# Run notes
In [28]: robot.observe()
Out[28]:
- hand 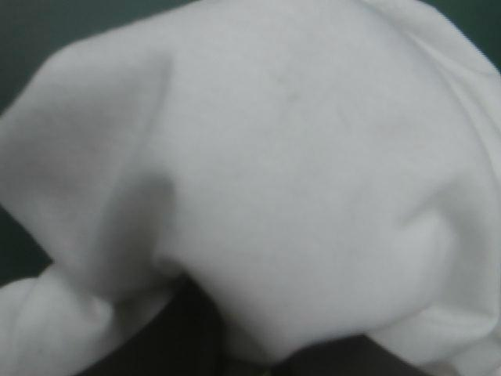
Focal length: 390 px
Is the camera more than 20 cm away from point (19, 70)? no
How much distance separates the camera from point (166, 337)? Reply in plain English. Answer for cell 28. The camera sees point (166, 337) at a depth of 7.0 cm.
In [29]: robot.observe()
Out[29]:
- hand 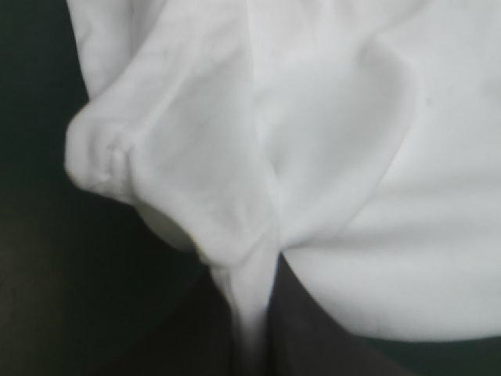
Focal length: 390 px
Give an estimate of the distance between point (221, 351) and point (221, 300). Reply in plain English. The distance of point (221, 351) from point (221, 300) is about 1.9 cm.
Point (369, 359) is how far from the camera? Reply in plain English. The camera depth at point (369, 359) is 6.2 cm.
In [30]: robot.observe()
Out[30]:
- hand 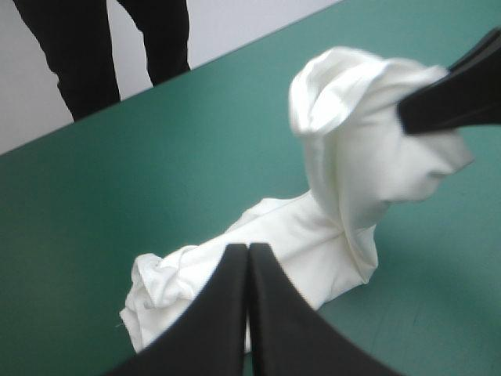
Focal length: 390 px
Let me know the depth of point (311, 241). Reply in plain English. Point (311, 241) is at a depth of 45.4 cm.
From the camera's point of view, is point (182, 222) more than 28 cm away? yes
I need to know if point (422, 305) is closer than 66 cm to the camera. yes
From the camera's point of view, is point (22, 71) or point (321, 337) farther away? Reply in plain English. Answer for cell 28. Of point (321, 337) and point (22, 71), the more remote from the camera is point (22, 71).
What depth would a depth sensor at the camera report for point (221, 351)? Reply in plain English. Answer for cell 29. Point (221, 351) has a depth from the camera of 6.5 cm.
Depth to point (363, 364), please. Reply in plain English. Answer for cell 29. The distance from the camera to point (363, 364) comes out to 6.1 cm.
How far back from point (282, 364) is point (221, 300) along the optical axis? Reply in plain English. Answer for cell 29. The depth gap between point (282, 364) and the farther point (221, 300) is 2.2 cm.
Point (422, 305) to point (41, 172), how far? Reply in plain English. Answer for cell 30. The distance from point (422, 305) to point (41, 172) is 52.0 cm.
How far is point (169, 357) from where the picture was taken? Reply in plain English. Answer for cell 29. From where the picture was taken, point (169, 357) is about 6.3 cm away.
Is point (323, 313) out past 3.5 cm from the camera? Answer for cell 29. yes
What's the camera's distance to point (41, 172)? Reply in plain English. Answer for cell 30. The camera depth at point (41, 172) is 55.4 cm.
